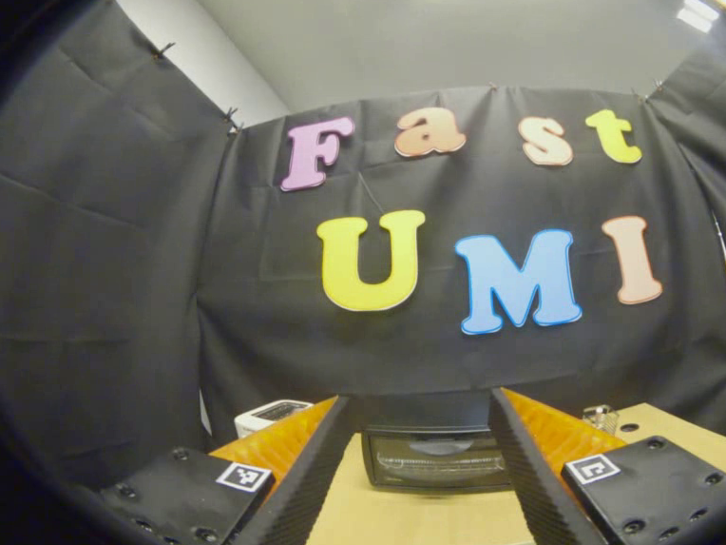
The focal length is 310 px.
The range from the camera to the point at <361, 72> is 90 in.
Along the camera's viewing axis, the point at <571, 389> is 26 in out.
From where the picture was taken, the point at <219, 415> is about 38 in away.
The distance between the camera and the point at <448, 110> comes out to 41 in.
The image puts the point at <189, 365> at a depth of 36 in.
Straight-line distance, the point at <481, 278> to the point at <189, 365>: 41 in.
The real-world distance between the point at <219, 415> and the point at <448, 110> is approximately 65 in.
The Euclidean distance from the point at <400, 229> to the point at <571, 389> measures 30 in.
